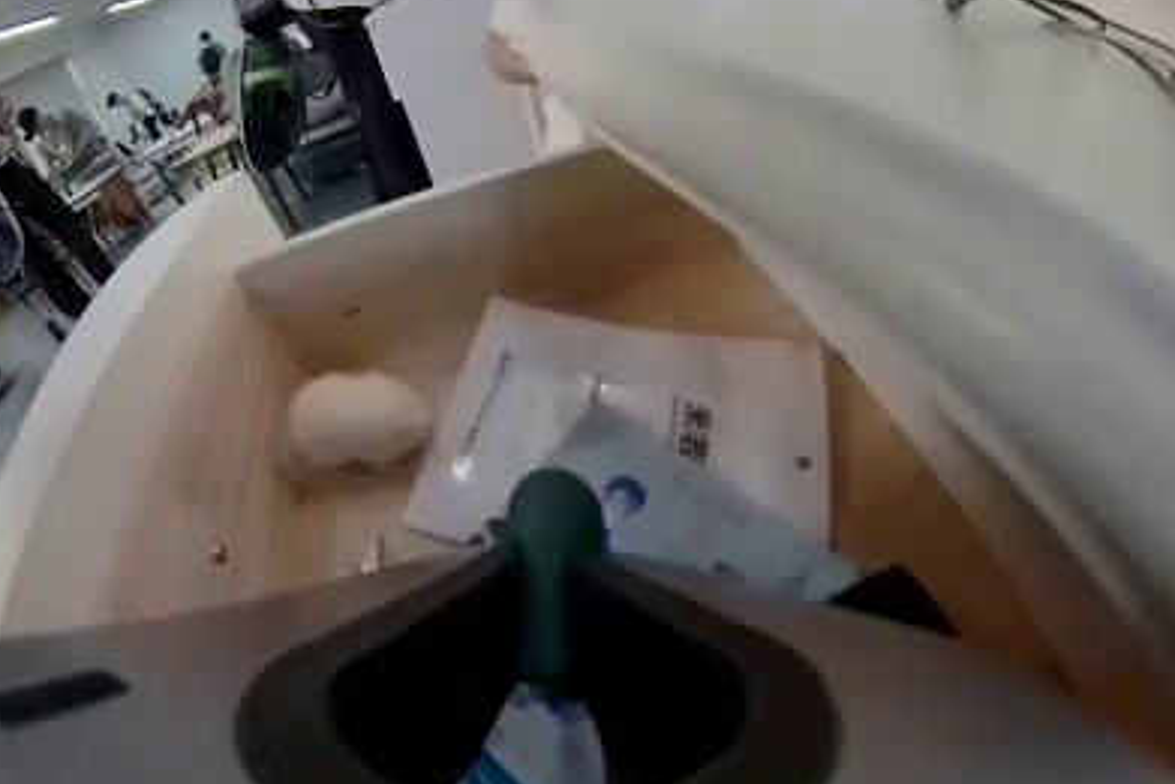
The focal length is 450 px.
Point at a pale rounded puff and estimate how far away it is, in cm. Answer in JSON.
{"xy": [356, 416], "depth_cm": 16.9}
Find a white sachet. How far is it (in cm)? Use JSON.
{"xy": [638, 385], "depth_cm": 17.9}
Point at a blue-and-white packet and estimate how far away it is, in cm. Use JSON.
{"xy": [719, 524], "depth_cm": 13.6}
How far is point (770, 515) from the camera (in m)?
0.136
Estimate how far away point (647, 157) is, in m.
0.091
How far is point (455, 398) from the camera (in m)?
0.191
